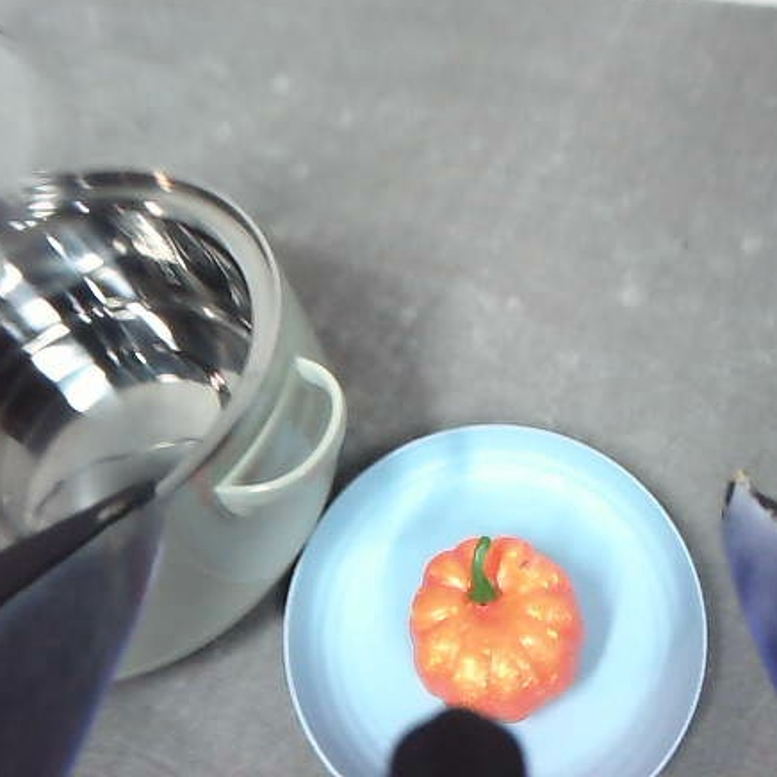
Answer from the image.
| closer one (the plate at 610,546, the pumpkin at 496,626) | pumpkin |
| the pumpkin at 496,626 width, estimated (mm) | 74 |
